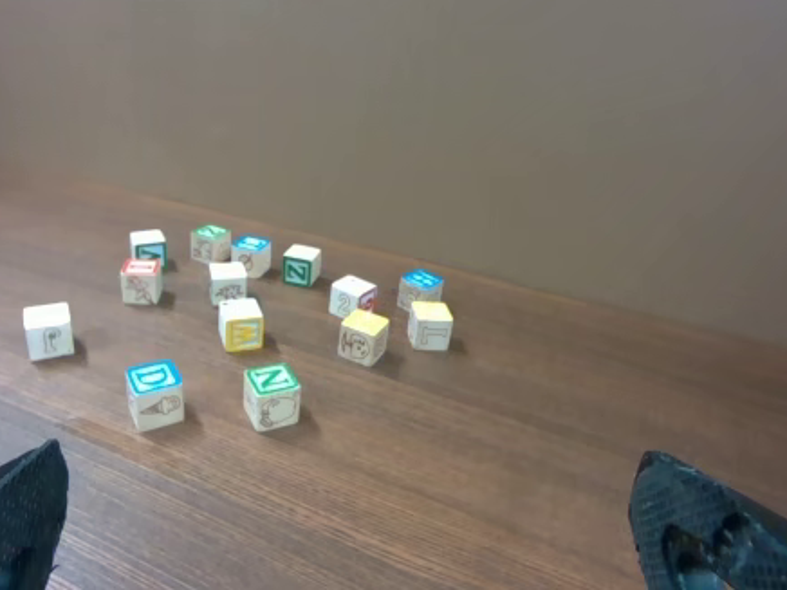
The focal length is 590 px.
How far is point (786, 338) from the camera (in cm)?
54.3
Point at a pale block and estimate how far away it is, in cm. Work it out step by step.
Location: (273, 390)
Edges: (267, 367), (277, 426)
Size in pixels = sqrt((277 - 267)**2 + (426 - 367)**2) = 60 px
Actual size ~ 3.8 cm
Distance from the camera = focal length * actual size / size in pixels = 590 * 3.8 / 60 = 37.4 cm
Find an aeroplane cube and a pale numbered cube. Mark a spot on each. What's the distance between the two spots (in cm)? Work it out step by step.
Aeroplane cube: at (240, 316), depth ~ 45.1 cm
Pale numbered cube: at (44, 318), depth ~ 42.5 cm
Gap in the image plane ~ 13.9 cm
Depth gap = 45.1 - 42.5 = 2.6 cm
Straight-line distance = sqrt(gap in the image plane**2 + depth gap**2) = sqrt(13.9**2 + 2.6**2) = 14.1 cm
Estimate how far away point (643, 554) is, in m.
0.091
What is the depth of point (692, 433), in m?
0.414
